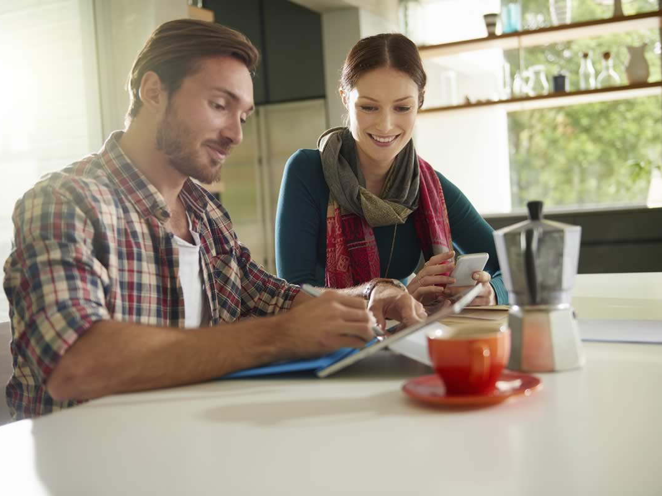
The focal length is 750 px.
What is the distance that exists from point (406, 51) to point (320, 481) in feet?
5.59

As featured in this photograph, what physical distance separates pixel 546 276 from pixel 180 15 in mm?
3226

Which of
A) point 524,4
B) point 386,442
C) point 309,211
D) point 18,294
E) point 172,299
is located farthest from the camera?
point 524,4

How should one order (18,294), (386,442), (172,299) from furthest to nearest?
(172,299)
(18,294)
(386,442)

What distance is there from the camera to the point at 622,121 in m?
5.18

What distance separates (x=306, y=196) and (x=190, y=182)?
635 mm

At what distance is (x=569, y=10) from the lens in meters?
4.90

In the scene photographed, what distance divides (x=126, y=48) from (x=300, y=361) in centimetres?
302

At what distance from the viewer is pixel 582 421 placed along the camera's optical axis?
73 cm

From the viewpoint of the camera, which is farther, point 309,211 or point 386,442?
point 309,211

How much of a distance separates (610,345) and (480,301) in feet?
1.64

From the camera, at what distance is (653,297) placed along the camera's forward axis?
164 centimetres

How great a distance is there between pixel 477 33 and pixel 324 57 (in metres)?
1.18

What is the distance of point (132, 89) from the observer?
149cm

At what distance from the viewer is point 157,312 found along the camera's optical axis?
4.17 feet

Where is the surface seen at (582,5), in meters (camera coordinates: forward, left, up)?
(5.34, -1.80, 1.73)

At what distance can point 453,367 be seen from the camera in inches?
31.2

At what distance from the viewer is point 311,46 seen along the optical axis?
5.55 meters

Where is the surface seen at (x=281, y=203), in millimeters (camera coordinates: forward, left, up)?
(2104, 139, 125)

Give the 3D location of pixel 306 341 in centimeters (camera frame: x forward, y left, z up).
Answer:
(103, 3, -13)

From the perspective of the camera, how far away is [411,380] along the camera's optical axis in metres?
0.90

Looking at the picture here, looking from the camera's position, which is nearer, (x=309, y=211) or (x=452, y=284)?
(x=452, y=284)
